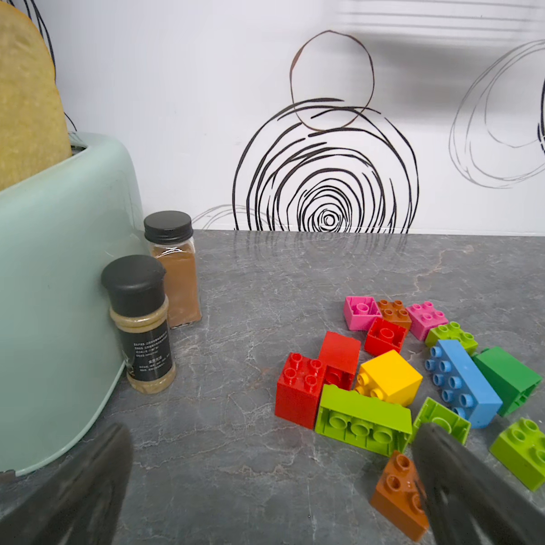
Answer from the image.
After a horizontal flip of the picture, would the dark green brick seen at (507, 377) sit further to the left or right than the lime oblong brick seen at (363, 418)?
left
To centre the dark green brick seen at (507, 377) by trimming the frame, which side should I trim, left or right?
left
